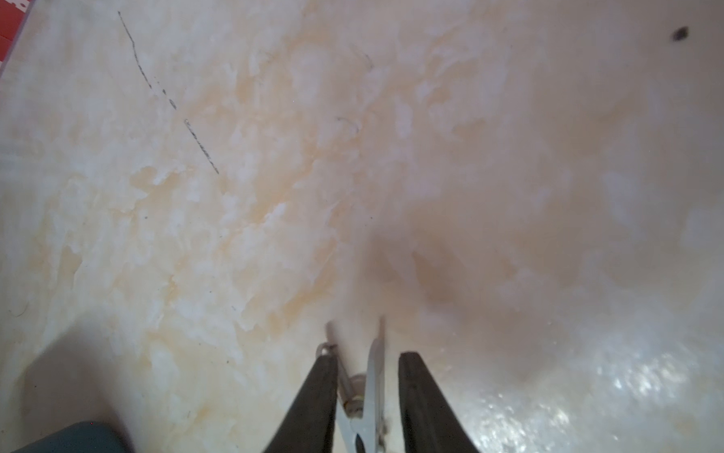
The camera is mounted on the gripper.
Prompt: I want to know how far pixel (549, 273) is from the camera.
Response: Approx. 10 centimetres

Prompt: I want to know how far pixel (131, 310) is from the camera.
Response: Approx. 19 centimetres

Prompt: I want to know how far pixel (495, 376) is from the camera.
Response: Approx. 11 centimetres

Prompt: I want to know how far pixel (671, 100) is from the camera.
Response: Approx. 9 centimetres

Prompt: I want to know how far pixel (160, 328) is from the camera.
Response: Approx. 18 centimetres

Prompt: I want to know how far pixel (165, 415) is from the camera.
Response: Approx. 18 centimetres

